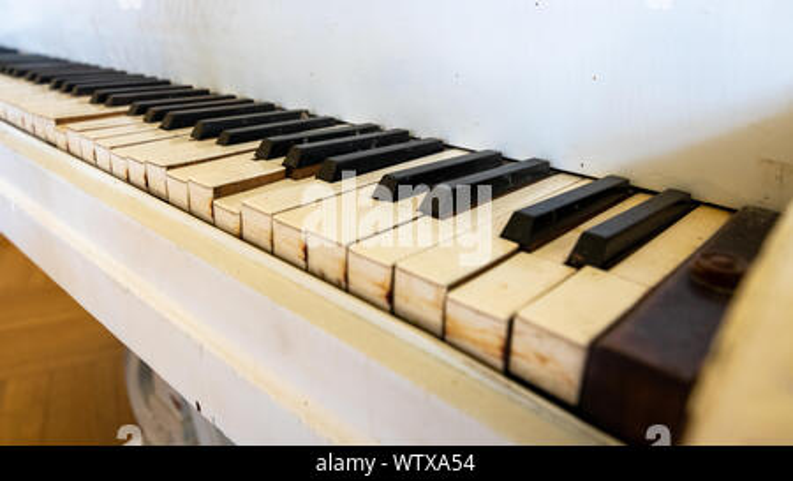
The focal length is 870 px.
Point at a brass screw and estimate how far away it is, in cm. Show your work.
Position in the image: (718, 272)
Opposite edges: (691, 268), (744, 272)
Size in the image = √((744 - 691)² + (272 - 268)²) = 53 px
Real size ≈ 1.6 cm
Distance from the camera = focal length · real size / size in the image = 870 · 1.6 / 53 = 26.3 cm
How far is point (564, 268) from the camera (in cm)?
28.9
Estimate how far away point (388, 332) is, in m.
0.290
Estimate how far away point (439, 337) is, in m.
0.279
